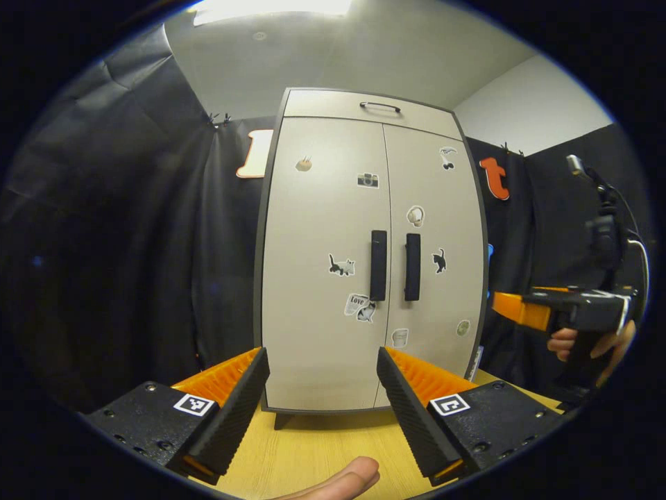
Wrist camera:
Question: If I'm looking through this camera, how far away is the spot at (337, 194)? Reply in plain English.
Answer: Looking through the camera, the spot at (337, 194) is about 43 centimeters away.

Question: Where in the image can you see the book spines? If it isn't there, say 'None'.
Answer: None

